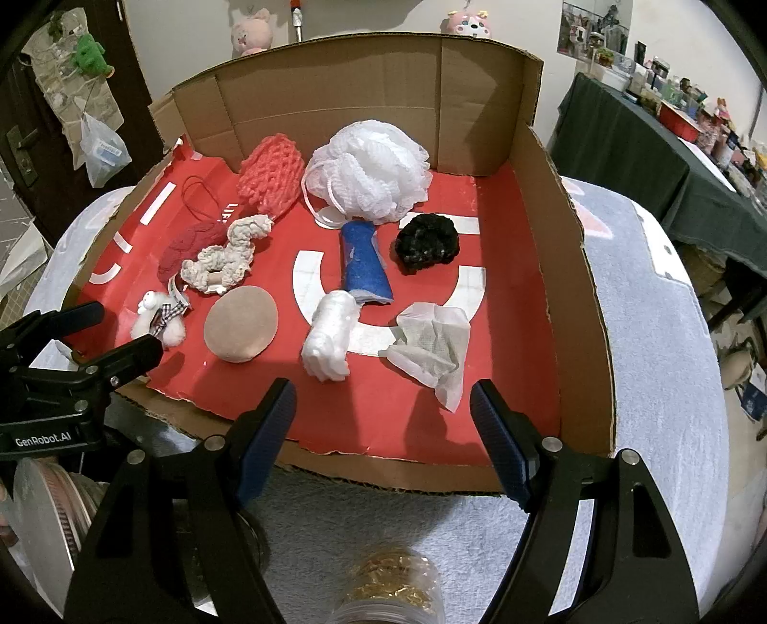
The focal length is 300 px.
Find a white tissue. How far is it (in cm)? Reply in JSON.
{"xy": [432, 347], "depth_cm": 15.8}
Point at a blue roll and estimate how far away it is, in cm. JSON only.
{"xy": [366, 280], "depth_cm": 17.7}
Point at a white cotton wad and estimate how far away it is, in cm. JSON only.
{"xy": [336, 315], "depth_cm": 15.7}
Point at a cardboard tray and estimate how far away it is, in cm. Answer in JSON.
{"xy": [464, 96], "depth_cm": 19.3}
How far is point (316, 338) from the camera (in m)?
0.15
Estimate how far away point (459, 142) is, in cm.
23.2
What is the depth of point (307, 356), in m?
0.14
